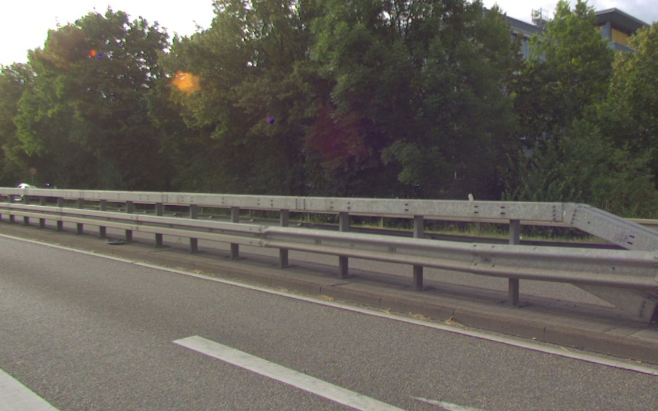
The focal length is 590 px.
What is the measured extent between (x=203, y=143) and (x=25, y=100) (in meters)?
22.1

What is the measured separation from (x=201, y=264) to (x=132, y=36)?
3983cm

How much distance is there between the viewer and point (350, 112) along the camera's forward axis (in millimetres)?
22062

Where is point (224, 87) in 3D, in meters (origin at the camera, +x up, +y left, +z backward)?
(5.27, 4.69, -27.27)

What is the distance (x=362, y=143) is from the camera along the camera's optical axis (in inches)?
932

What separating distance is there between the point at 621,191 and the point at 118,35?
37.8 metres

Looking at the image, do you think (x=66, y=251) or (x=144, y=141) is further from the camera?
(x=144, y=141)

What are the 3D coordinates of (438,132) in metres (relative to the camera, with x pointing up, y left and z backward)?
(2.65, -4.09, -21.28)

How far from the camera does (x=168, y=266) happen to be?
10.1 metres

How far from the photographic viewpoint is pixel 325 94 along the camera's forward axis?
2358cm

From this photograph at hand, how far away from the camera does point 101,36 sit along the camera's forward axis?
1676 inches

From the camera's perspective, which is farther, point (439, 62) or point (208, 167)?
point (208, 167)

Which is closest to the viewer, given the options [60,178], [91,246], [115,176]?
[91,246]

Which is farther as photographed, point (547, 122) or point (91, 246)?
point (547, 122)

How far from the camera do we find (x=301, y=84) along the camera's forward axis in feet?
77.3

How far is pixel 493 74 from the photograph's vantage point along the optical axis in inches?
836

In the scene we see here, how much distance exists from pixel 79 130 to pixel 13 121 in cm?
516

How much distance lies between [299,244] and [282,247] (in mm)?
338

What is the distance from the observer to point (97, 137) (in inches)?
1587

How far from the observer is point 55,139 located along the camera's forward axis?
4497 cm

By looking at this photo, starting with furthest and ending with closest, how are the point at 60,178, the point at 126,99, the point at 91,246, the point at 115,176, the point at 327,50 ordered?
the point at 60,178
the point at 115,176
the point at 126,99
the point at 327,50
the point at 91,246

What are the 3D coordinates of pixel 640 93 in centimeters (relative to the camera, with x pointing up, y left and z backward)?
(425, -1222, -2158)

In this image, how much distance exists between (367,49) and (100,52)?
26.5 meters
